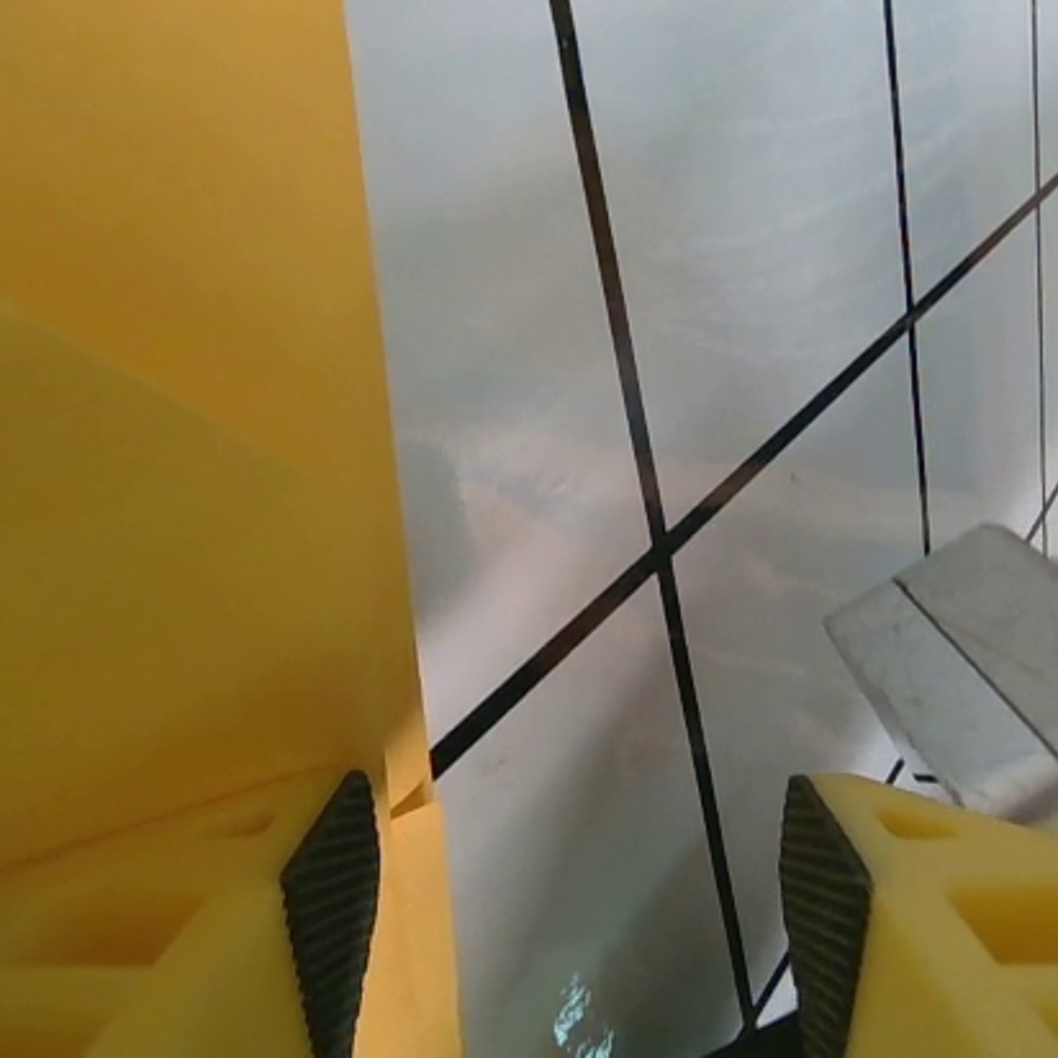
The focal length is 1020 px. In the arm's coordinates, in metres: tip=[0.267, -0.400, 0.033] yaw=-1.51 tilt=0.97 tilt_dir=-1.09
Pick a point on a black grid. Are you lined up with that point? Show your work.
Black grid: at (666, 537)
Where the gripper would land, going straight down: (412, 758)
Gap right in the picture ≈ 0.052 m
Gap up in the picture ≈ 0.015 m
Picture right, in the arm's axes = (cos(yaw), sin(yaw)) = (cos(-1.51), sin(-1.51)) = (0.061, -0.998)
Picture up, in the arm's axes = (-sin(yaw), cos(yaw)) = (0.998, 0.061)
Move = gap right × picture right + gap up × picture up = 0.052 × (0.061, -0.998) + 0.015 × (0.998, 0.061) = (0.018, -0.051) m
Target = tip + move = (0.267, -0.400) + (0.018, -0.051) = (0.285, -0.451) m
Length of the move = √(0.018² + (-0.051)²) = 0.054 m
Lined up (within 0.02 m)? 0.054 ≥ 0.02, so no
